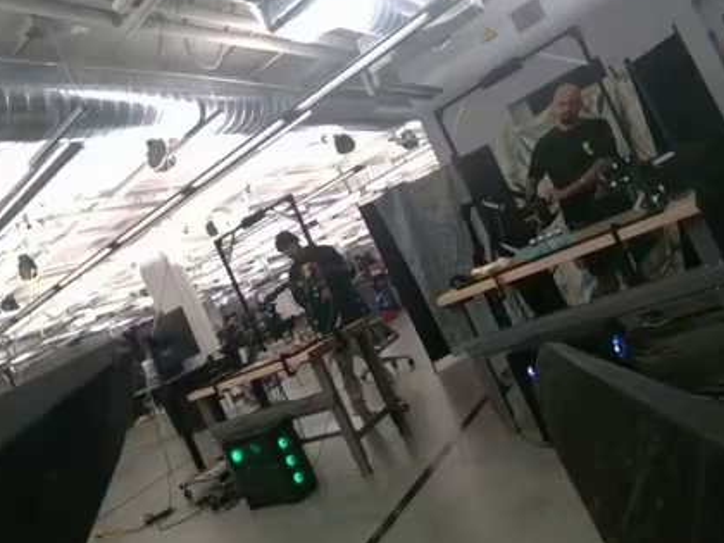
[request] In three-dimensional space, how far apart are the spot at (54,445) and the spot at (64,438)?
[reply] Around 0.003 m, point to point.
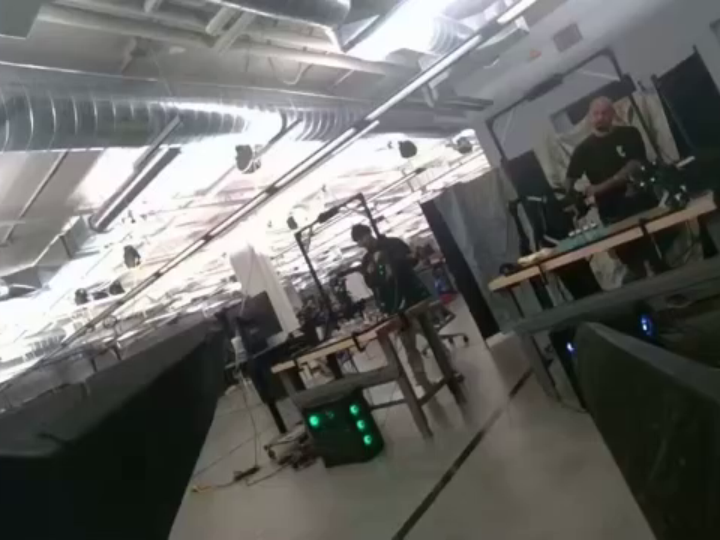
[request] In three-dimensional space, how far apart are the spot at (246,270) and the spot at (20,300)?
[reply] Around 2.166 m, point to point.
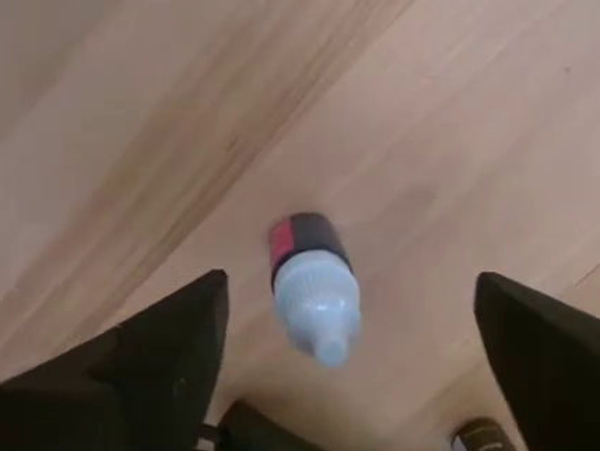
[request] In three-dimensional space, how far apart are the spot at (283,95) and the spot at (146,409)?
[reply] Around 0.070 m, point to point.
